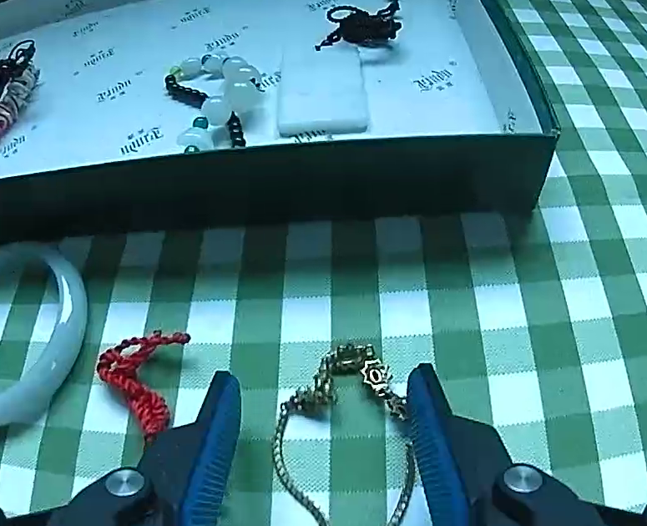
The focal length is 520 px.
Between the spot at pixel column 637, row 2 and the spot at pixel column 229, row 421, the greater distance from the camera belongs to the spot at pixel column 637, row 2.
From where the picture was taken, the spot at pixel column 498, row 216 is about 165 mm away.
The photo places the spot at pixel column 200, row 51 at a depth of 238 mm.
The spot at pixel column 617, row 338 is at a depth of 135 mm.
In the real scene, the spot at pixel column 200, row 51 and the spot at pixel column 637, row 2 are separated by 275 mm, point to point.
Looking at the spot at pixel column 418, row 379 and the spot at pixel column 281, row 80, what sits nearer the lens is the spot at pixel column 418, row 379.
